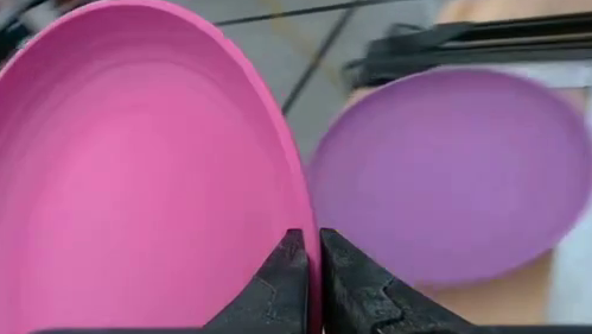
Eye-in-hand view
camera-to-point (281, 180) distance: 119 millimetres.
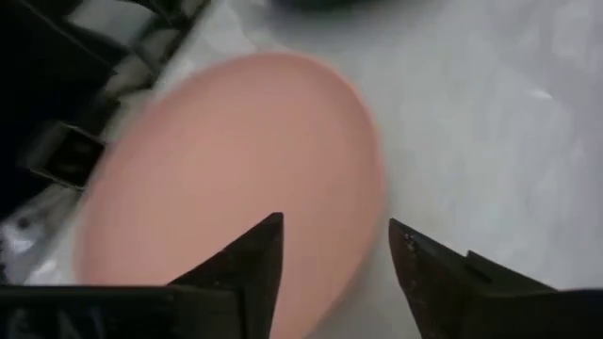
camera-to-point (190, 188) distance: 230 millimetres.
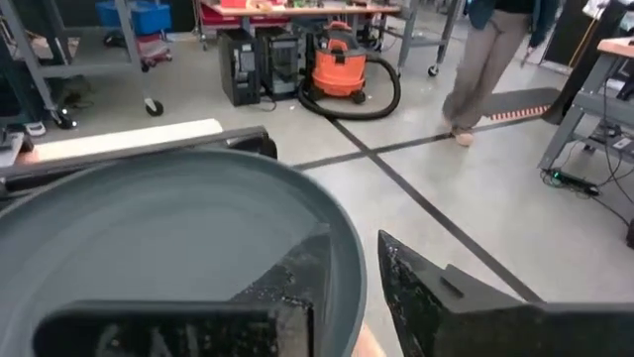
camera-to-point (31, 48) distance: 1961 millimetres.
